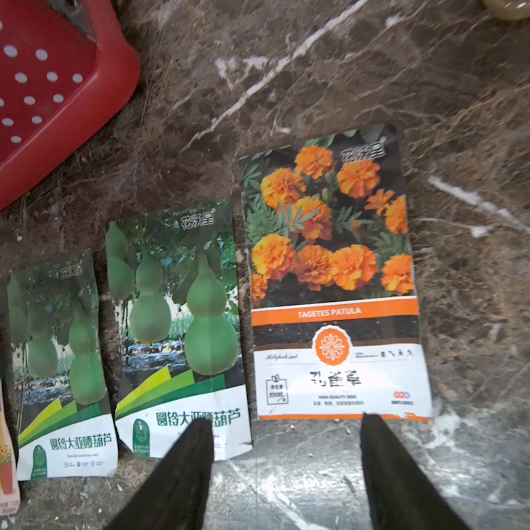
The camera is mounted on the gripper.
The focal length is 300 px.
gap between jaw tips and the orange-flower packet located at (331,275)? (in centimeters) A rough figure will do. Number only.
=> 12
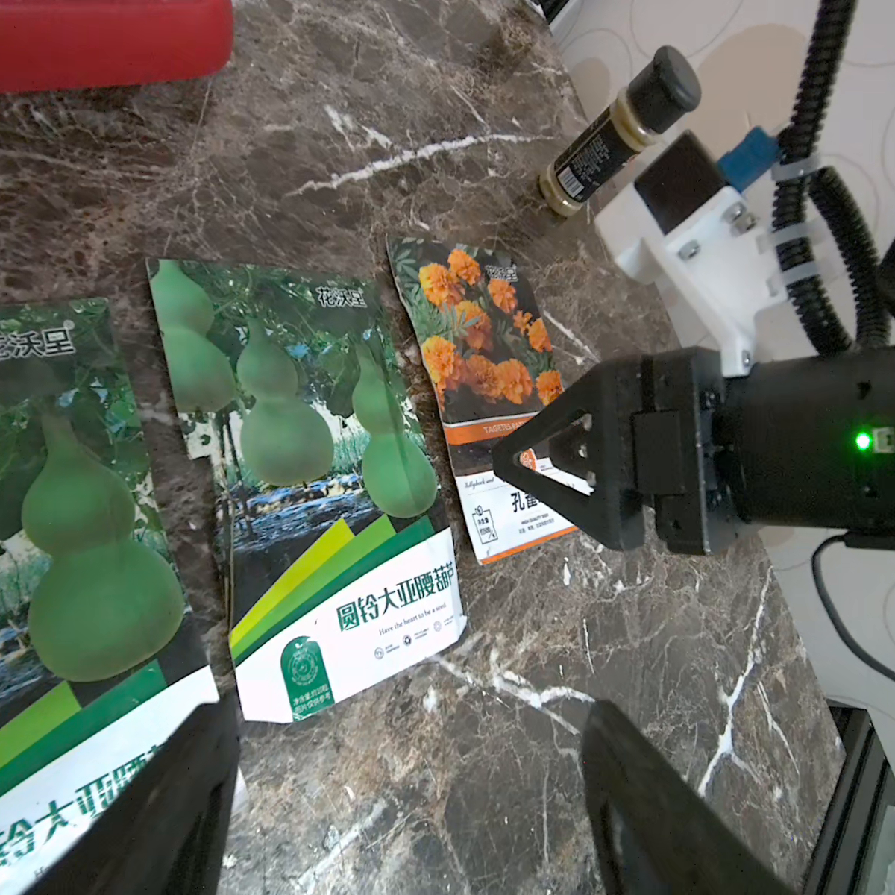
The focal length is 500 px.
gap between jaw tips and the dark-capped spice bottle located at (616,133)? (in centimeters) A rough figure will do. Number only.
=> 37
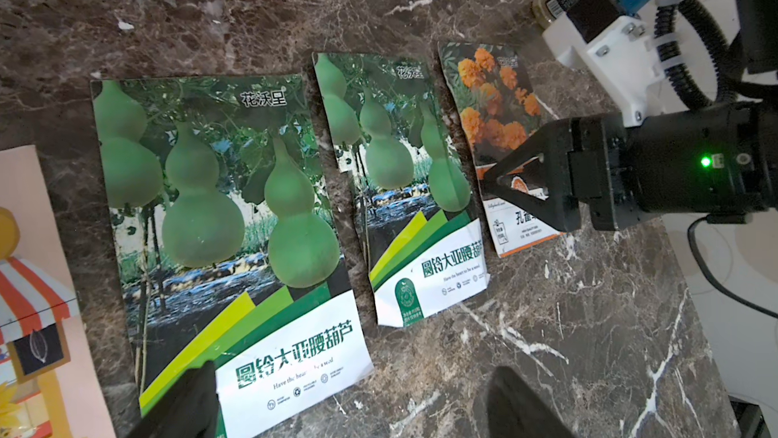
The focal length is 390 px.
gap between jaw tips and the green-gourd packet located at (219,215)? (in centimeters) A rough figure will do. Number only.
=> 13
